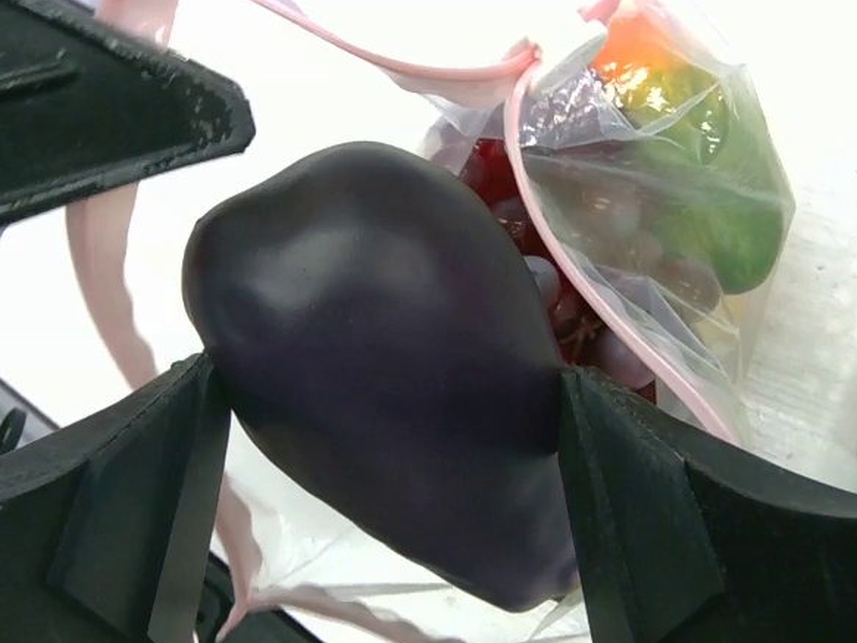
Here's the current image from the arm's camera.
**Question:** What's the actual width across the purple eggplant?
(A) 65 mm
(B) 43 mm
**Answer:** (A) 65 mm

**Question:** What's the depth to the purple eggplant?
(A) 118 mm
(B) 404 mm
(C) 747 mm
(D) 218 mm
**Answer:** (A) 118 mm

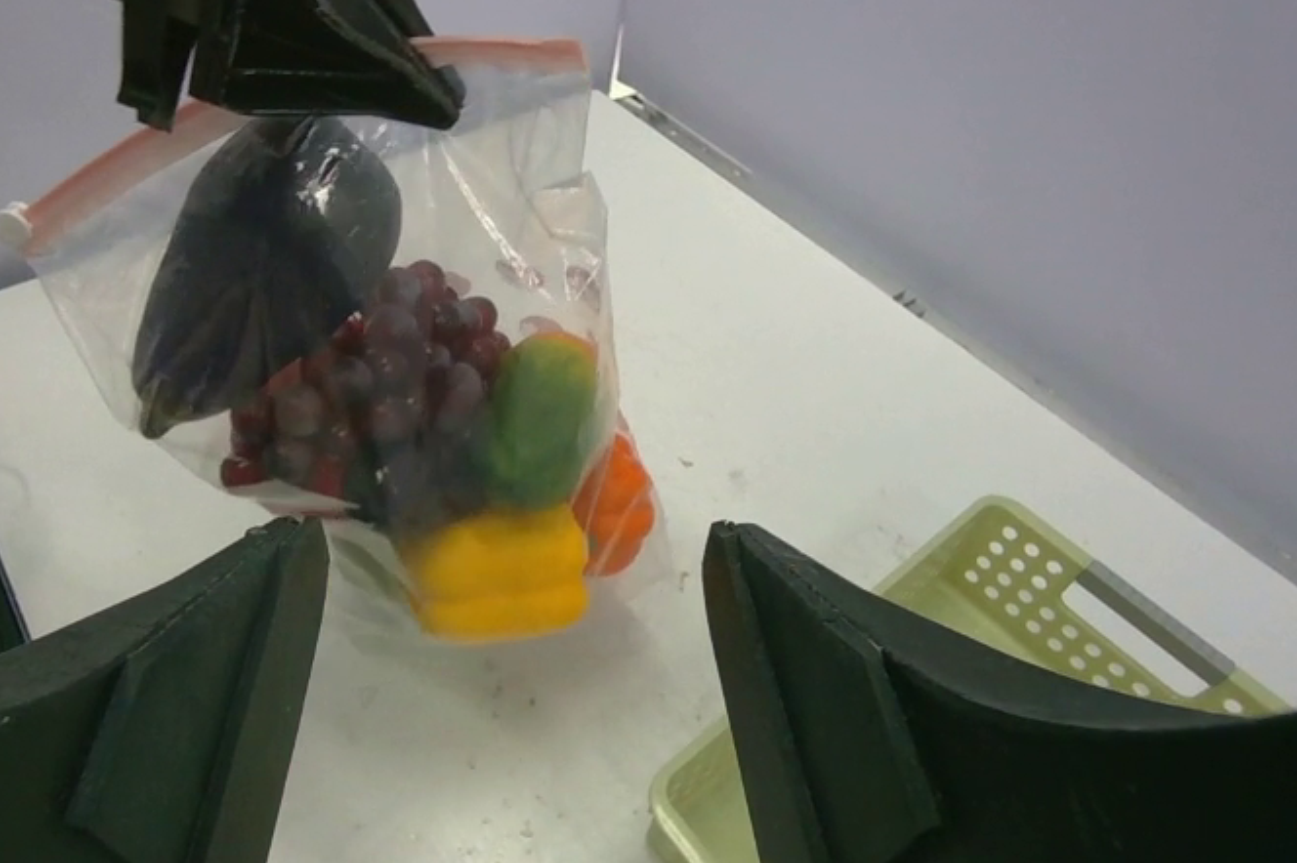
**Question:** What's the depth to the purple eggplant?
(A) 117 mm
(B) 302 mm
(C) 188 mm
**Answer:** (B) 302 mm

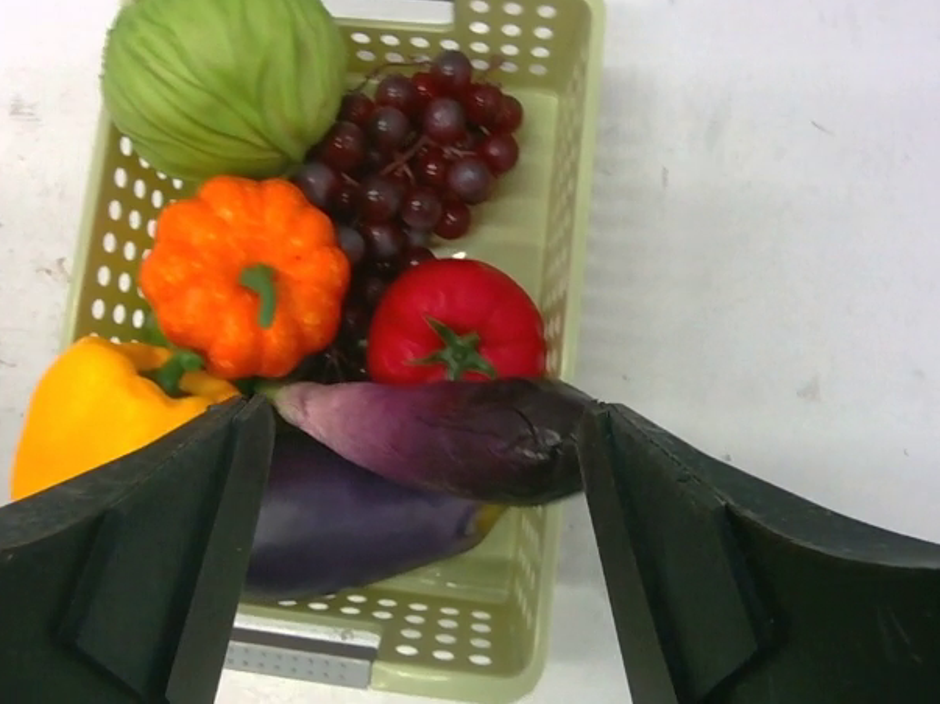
**Question:** What's the depth to the basket?
(A) 516 mm
(B) 285 mm
**Answer:** (B) 285 mm

